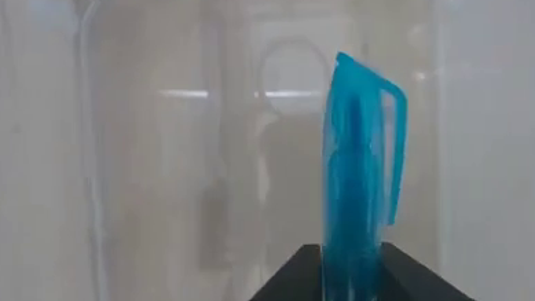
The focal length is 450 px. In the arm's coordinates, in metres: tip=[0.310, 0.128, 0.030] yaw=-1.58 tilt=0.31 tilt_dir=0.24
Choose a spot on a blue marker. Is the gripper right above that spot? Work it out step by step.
Blue marker: pixel (354, 210)
Going straight down, the gripper lands at: (348, 261)
Gap right in the picture ≈ 0.001 m
Gap up in the picture ≈ 0.014 m
Picture right, in the arm's axes = (cos(yaw), sin(yaw)) = (cos(-1.58), sin(-1.58)) = (-0.009, -1.000)
Picture up, in the arm's axes = (-sin(yaw), cos(yaw)) = (1.000, -0.009)
Move = gap right × picture right + gap up × picture up = 0.001 × (-0.009, -1.000) + 0.014 × (1.000, -0.009) = (0.014, -0.001) m
New position = tip + move = (0.310, 0.128) + (0.014, -0.001) = (0.324, 0.127) m
Length of the move = √(0.014² + (-0.001)²) = 0.014 m
Lined up (within 0.02 m)? 0.014 < 0.02, so yes
